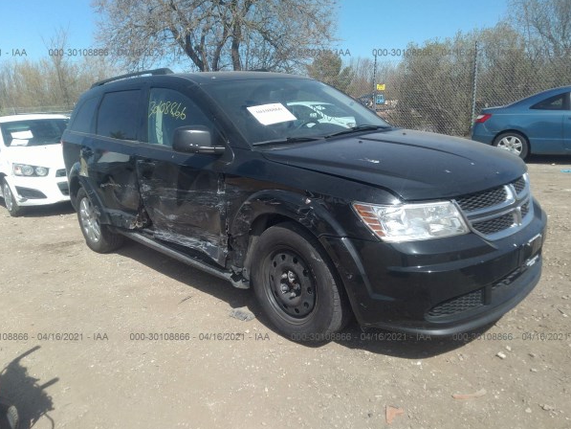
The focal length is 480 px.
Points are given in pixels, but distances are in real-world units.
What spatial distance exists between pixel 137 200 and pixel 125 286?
844 mm

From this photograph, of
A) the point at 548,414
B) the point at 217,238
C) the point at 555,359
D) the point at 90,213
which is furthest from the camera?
the point at 90,213

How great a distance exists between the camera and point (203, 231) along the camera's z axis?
3.78 m

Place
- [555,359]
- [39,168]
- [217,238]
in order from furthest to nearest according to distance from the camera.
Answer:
[39,168] → [217,238] → [555,359]

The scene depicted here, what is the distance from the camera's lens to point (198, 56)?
15.4m

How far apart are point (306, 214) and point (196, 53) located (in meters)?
13.9

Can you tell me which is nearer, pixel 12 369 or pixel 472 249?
pixel 472 249

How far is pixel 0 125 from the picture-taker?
8.12 meters

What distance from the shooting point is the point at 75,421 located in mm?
2721

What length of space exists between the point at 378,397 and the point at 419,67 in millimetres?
11838

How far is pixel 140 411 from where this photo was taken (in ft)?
9.04

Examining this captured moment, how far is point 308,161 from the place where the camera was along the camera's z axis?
304 centimetres

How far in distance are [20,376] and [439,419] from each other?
271 centimetres

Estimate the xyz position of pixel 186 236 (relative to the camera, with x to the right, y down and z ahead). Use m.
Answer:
(-0.82, 0.18, 3.98)

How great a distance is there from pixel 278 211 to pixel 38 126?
689 centimetres

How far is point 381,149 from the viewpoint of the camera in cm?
322

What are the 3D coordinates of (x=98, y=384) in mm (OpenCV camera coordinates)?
(-1206, 1092, 3050)

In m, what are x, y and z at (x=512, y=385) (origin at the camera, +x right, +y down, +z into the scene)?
(1.30, 0.98, 2.73)

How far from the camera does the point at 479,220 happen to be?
107 inches

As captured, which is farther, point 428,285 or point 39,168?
point 39,168

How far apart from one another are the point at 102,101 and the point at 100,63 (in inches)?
681

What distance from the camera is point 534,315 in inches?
135

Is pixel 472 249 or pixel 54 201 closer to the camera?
pixel 472 249
